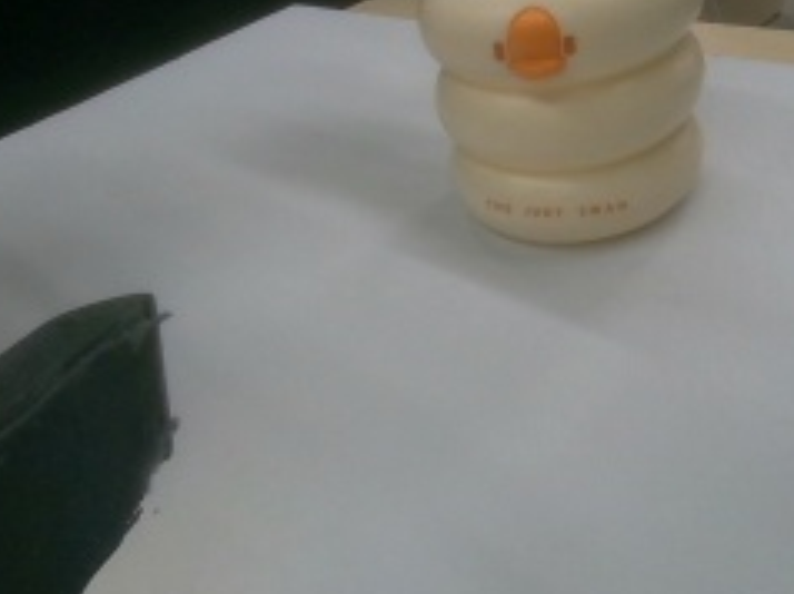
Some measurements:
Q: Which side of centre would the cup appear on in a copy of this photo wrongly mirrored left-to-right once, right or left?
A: left
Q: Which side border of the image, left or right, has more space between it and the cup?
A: left
